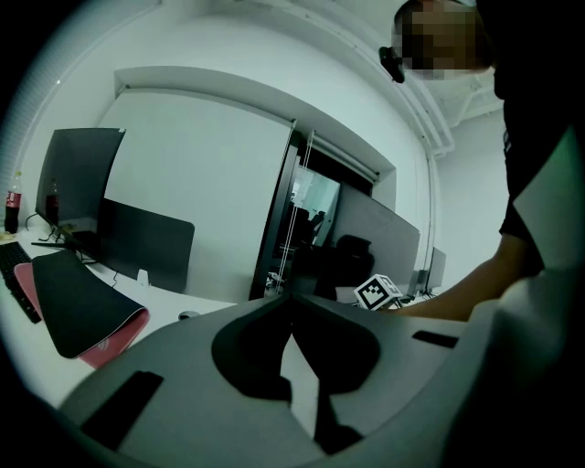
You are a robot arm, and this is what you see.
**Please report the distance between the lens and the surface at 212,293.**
That's 59 centimetres.

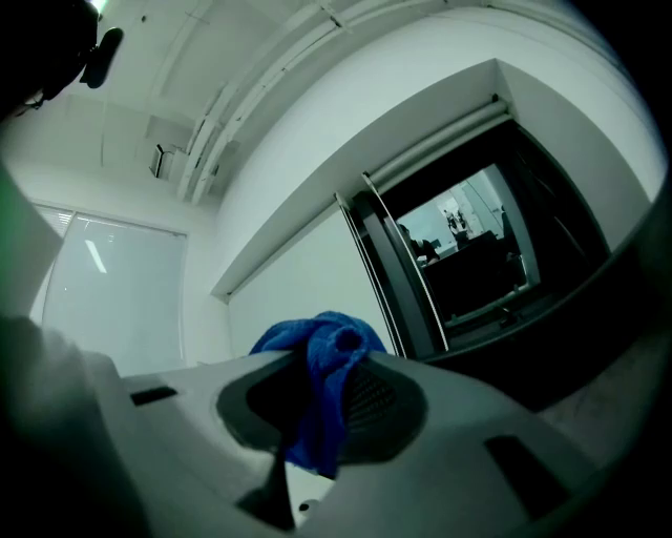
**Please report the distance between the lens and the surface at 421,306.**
That's 48 centimetres.

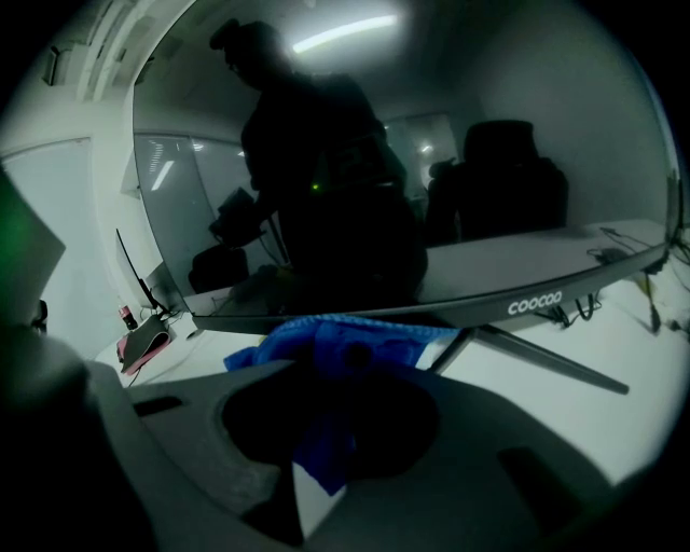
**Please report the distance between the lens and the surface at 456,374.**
That's 13 centimetres.

